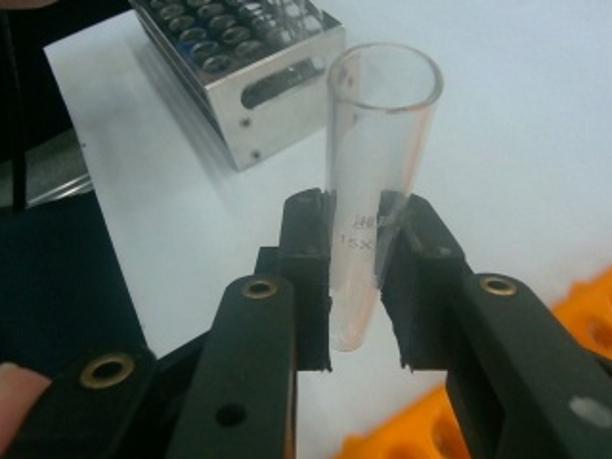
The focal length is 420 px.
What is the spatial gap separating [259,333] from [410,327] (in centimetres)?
3.4

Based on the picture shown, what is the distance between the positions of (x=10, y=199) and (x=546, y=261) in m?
1.50

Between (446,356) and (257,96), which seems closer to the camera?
(446,356)

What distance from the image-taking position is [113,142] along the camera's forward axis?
1.171ft

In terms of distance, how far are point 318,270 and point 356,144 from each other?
0.03 meters

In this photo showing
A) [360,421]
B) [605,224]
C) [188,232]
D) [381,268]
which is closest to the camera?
[381,268]

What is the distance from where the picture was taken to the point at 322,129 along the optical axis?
0.32 metres

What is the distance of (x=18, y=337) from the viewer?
1.072 feet

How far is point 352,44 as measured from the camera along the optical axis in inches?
15.04

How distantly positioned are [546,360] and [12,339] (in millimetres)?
379

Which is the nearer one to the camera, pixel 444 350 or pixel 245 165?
pixel 444 350

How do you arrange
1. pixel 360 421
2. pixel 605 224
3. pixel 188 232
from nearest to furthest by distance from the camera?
1. pixel 360 421
2. pixel 605 224
3. pixel 188 232

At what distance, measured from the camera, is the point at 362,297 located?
0.331 feet

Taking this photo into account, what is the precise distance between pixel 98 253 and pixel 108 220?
7.3 centimetres

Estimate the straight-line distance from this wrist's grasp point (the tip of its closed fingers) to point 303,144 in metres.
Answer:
0.22

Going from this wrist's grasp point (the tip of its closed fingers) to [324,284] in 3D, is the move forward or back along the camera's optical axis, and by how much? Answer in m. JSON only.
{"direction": "back", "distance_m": 0.032}

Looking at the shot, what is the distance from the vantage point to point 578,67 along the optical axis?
1.035ft

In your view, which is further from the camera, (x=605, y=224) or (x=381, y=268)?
(x=605, y=224)

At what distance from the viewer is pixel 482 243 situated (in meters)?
0.24

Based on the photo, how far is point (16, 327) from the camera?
329 millimetres

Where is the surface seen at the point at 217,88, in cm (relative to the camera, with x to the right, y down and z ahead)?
(-5.4, -8.7, 25.8)

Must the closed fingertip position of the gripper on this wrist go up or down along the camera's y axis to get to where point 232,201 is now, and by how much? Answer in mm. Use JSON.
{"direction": "up", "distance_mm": 26}

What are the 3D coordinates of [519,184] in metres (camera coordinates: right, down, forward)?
(0.138, -0.029, 0.262)

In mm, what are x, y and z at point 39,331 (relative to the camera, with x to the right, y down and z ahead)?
(-208, 80, 332)

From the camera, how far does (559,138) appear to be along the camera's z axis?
279 millimetres

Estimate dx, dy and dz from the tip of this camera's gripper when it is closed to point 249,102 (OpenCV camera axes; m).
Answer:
(-0.050, -0.090, 0.163)
